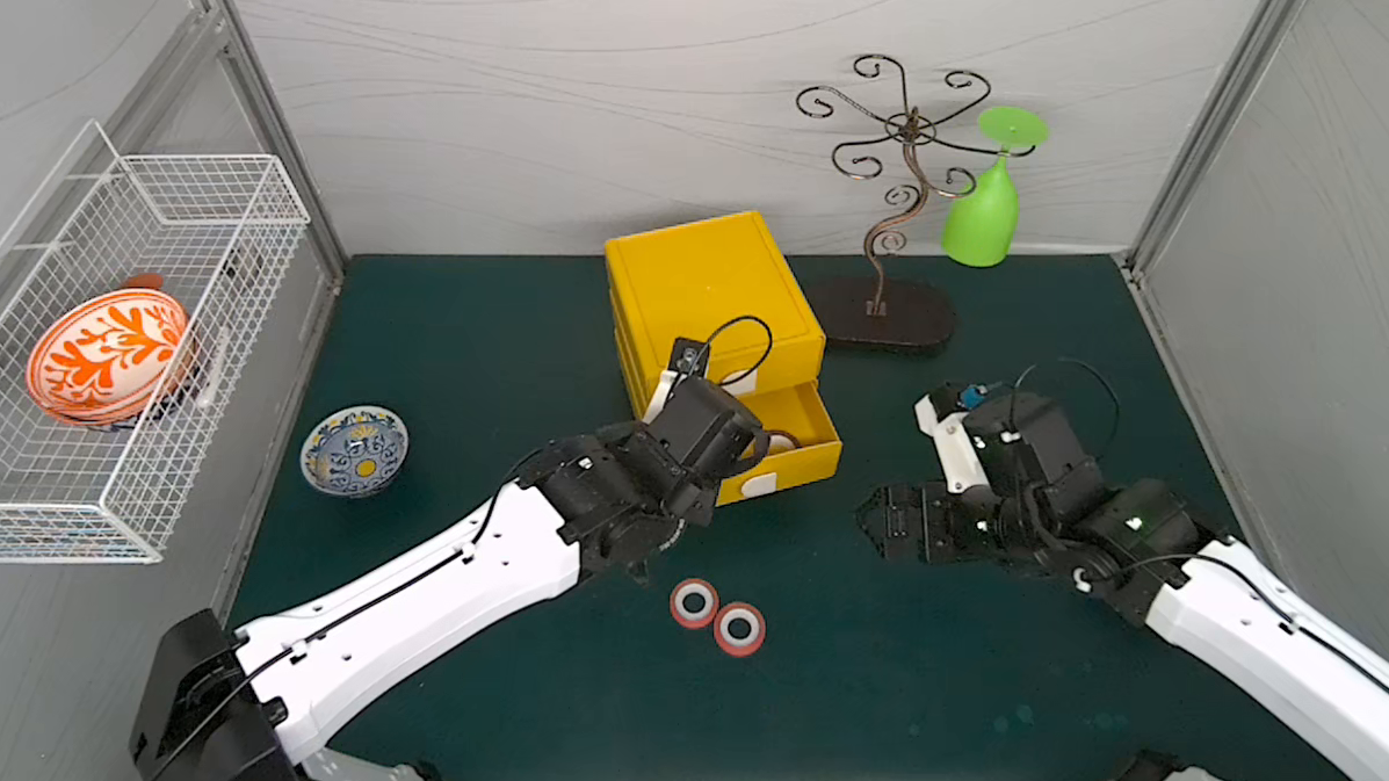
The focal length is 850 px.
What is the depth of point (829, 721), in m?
0.841
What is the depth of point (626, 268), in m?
0.928
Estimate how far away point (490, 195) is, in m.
1.167
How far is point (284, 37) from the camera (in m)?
0.999
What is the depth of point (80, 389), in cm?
66.1
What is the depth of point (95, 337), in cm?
67.9
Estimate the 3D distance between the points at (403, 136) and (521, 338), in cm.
30.7
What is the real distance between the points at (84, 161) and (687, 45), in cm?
62.1
